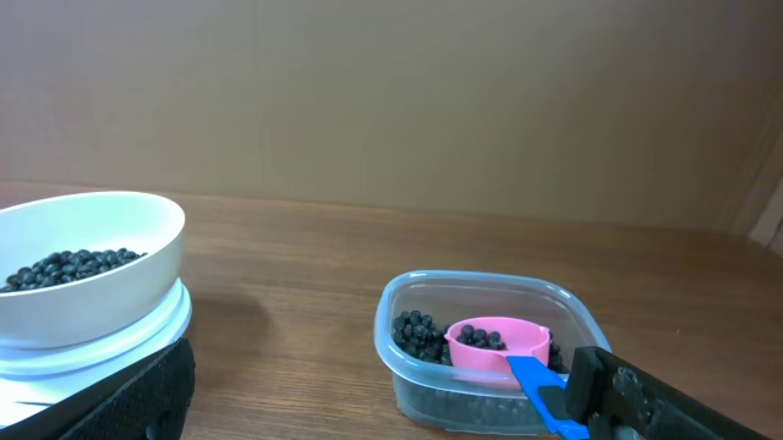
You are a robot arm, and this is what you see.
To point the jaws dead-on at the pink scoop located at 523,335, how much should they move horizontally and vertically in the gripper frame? Aligning the claw with the pink scoop located at 523,335 in the gripper's own frame takes 10.8 cm to the right and 14.7 cm down.
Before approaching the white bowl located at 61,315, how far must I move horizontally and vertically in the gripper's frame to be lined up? The in-plane displacement from the gripper axis to the white bowl located at 61,315 amounts to 21.4 cm to the left and 9.3 cm down.
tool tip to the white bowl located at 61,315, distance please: About 26.9 cm from the white bowl located at 61,315.
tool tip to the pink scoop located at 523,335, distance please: About 25.6 cm from the pink scoop located at 523,335.
